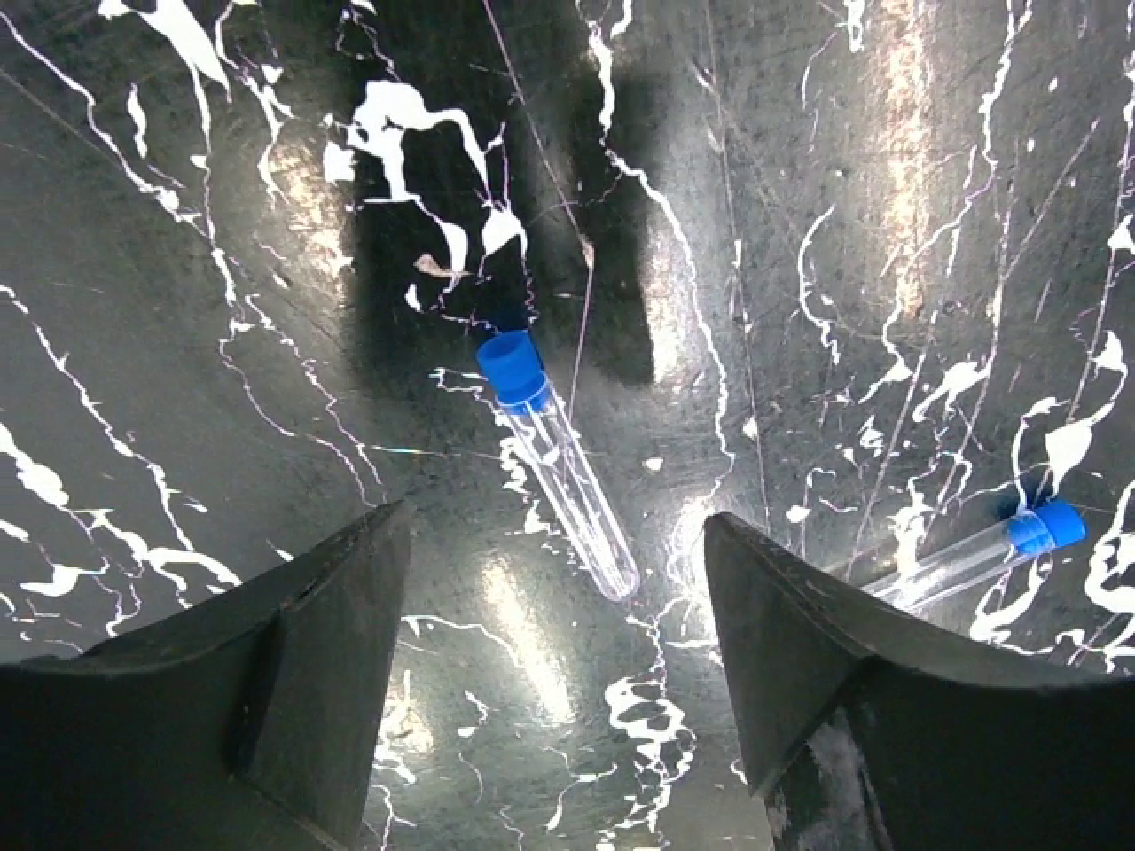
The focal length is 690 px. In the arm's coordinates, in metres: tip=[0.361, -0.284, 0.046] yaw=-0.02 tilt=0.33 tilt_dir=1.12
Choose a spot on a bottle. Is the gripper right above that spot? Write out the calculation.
Bottle: pixel (509, 362)
Going straight down, the gripper lands at: (545, 442)
Offset right in the picture ~ -0.009 m
Offset up in the picture ~ 0.028 m
Picture right, in the arm's axes = (cos(yaw), sin(yaw)) = (cos(-0.02), sin(-0.02)) = (1.000, -0.020)
Picture up, in the arm's axes = (-sin(yaw), cos(yaw)) = (0.020, 1.000)
Move = offset right * picture right + offset up * picture up = -0.009 * (1.000, -0.020) + 0.028 * (0.020, 1.000) = (-0.008, 0.028) m
Goal = tip + move = (0.361, -0.284) + (-0.008, 0.028) = (0.353, -0.256) m
Length of the move = sqrt((-0.008)**2 + 0.028**2) = 0.029 m
Lined up (within 0.02 m)? 0.029 >= 0.02, so no
